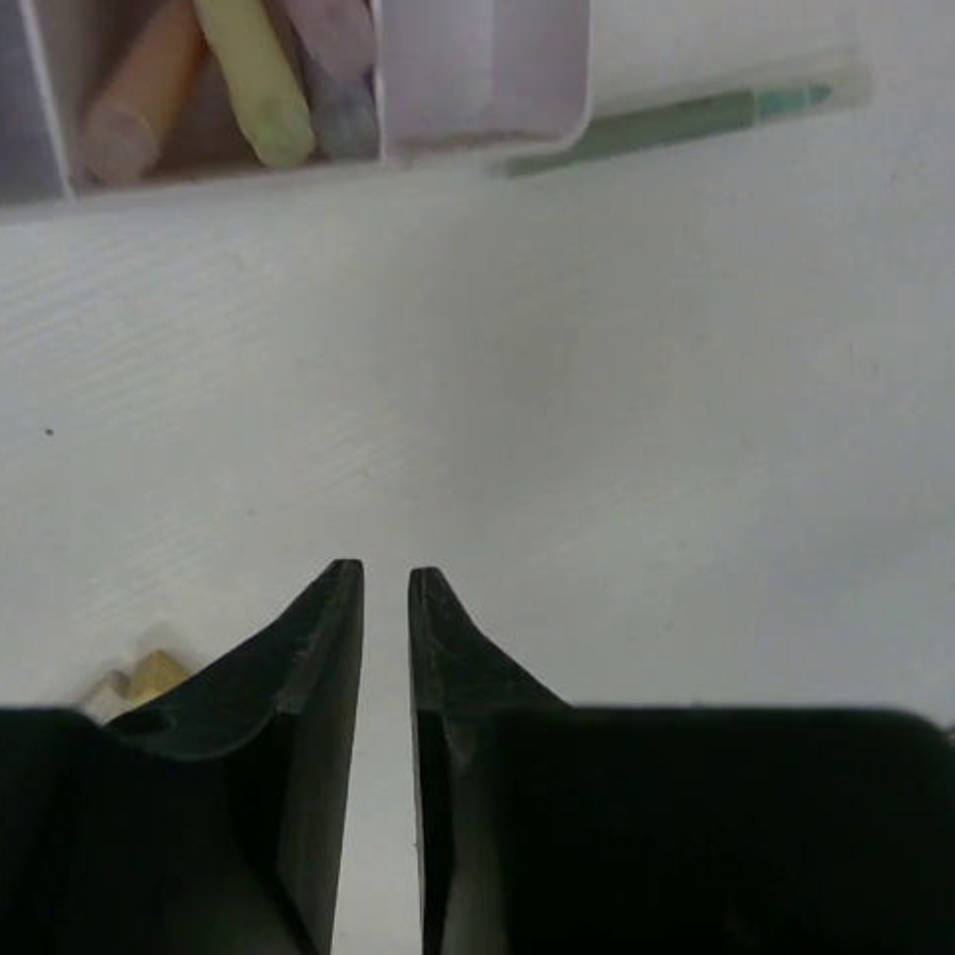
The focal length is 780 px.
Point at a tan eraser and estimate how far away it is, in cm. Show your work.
Position in the image: (156, 671)
Endpoints: (127, 692), (176, 661)
Apparent size = sqrt((176 - 127)^2 + (692 - 661)^2) = 58 px
Physical size ≈ 2.0 cm
Distance from the camera = focal length * physical size / apparent size = 780 * 2.0 / 58 = 26.9 cm
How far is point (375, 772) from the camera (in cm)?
33.6
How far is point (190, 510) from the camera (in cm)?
26.2
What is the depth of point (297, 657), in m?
0.096
